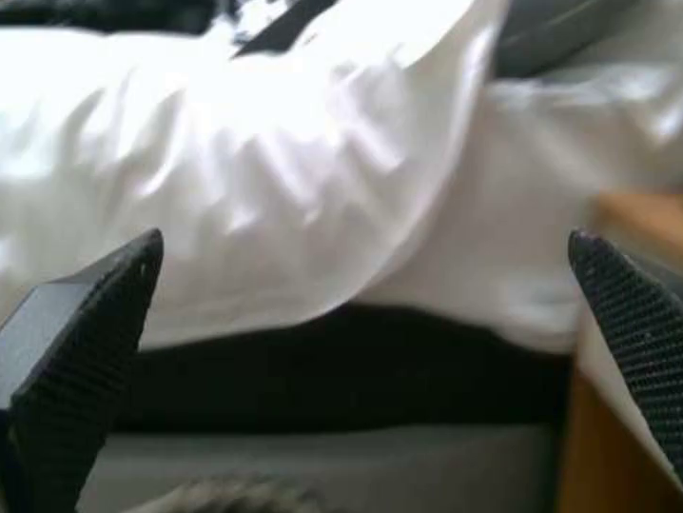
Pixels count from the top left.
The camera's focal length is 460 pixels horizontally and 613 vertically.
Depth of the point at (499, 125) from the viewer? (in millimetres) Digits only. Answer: 531
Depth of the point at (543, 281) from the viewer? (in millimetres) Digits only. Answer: 565
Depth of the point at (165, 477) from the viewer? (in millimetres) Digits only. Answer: 565
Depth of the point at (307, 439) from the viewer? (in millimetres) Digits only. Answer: 600
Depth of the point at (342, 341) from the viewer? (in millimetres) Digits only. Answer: 571
